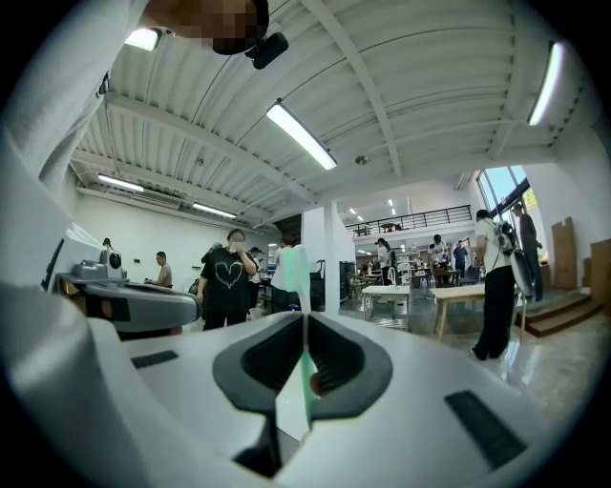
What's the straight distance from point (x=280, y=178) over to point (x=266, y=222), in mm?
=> about 1745 millimetres
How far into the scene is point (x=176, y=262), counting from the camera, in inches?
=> about 121.7 inches
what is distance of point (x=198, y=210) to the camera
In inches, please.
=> about 138.2 inches
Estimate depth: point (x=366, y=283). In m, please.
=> about 2.814 metres
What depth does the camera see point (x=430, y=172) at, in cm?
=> about 174.7 centimetres
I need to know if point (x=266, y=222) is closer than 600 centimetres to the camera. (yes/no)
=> yes
